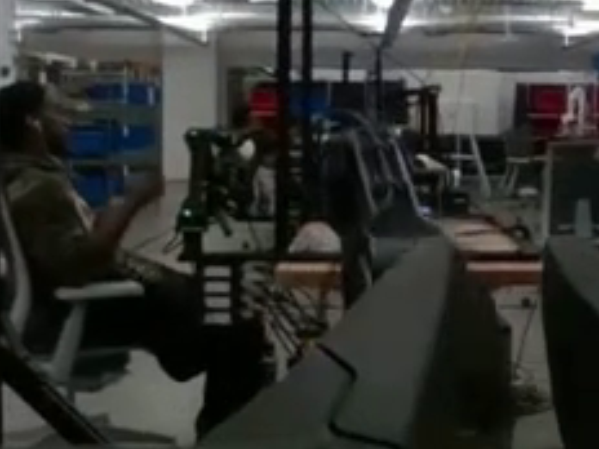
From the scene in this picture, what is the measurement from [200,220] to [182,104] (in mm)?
2876

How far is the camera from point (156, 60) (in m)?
5.462

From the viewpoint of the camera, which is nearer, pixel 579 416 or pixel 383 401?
pixel 383 401

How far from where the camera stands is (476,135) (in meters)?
5.070

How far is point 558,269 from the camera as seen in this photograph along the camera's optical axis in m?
0.094

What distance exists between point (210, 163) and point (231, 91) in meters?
2.620

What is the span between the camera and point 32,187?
270.7 centimetres

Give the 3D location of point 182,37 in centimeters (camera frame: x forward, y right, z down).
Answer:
(543.8, -74.8, -121.5)

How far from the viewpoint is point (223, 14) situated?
17.730ft

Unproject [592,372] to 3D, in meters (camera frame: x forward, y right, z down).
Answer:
(0.085, 0.030, 0.015)

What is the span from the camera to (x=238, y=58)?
5.400 meters

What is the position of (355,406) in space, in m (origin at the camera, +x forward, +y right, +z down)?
(0.065, 0.004, 0.014)

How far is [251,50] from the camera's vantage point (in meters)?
5.391

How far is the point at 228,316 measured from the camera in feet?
8.055

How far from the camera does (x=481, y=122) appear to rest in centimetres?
510.5

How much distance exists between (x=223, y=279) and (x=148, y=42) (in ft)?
10.971

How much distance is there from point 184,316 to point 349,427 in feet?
8.184

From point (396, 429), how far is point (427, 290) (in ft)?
0.077

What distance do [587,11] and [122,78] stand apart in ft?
9.978
